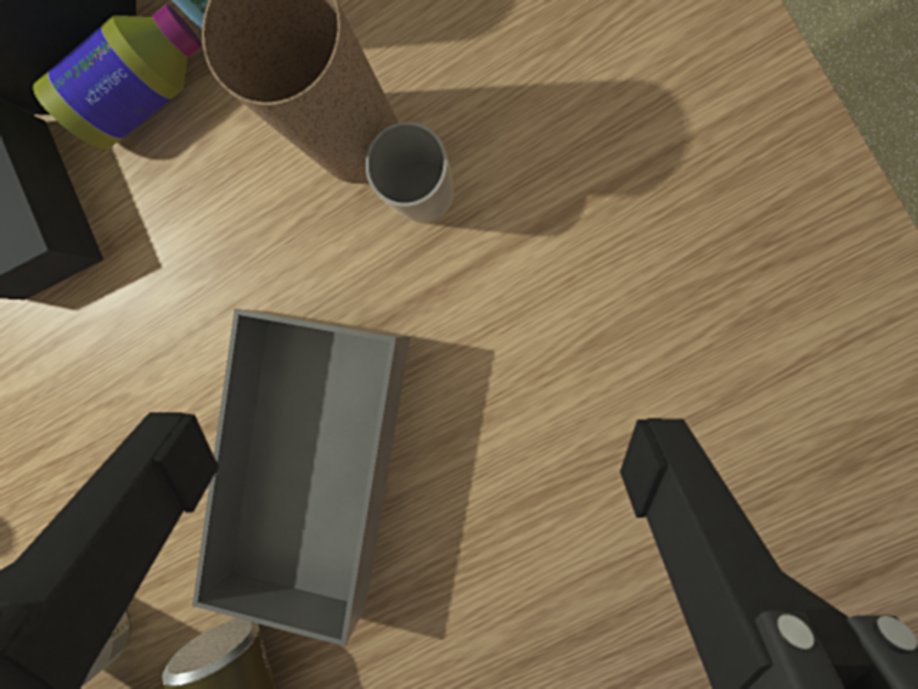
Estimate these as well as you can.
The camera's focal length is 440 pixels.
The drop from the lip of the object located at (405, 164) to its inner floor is 6 centimetres.
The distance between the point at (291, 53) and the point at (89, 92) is 16 centimetres.
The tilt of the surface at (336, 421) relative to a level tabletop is 0 deg.
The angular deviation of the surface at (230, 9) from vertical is 0 deg.
